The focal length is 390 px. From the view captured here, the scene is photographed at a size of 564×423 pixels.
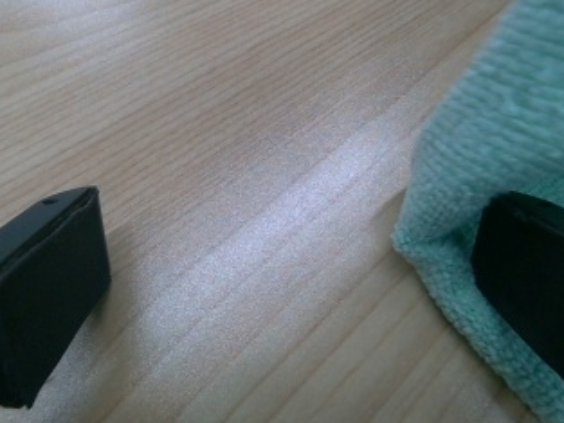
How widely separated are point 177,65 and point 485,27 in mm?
107

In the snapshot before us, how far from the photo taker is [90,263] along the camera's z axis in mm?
78

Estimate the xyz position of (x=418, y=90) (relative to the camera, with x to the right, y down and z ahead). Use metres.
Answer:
(0.043, -0.038, 0.125)

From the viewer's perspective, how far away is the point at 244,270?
0.10 m

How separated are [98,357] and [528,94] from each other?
0.327ft

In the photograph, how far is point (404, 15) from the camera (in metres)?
0.14

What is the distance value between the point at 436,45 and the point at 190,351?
12.3 centimetres

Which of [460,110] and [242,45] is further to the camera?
[242,45]

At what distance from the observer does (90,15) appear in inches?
5.11

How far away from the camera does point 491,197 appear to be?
77mm

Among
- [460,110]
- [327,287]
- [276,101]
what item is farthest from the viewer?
[276,101]

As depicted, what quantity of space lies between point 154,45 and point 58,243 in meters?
0.08

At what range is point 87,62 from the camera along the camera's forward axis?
4.79 inches

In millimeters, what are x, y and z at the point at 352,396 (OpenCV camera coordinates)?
(16, 42, 88)

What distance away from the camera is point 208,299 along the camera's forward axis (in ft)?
0.31

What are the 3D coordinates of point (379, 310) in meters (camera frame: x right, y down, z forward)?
(0.024, 0.024, 0.097)

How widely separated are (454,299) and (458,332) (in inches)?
0.42

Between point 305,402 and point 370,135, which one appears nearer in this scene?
point 305,402

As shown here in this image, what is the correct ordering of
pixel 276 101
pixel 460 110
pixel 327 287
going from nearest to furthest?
pixel 460 110
pixel 327 287
pixel 276 101

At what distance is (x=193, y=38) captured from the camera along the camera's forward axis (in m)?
0.13

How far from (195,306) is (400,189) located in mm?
63

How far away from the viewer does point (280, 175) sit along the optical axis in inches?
4.32

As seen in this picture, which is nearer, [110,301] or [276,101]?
[110,301]
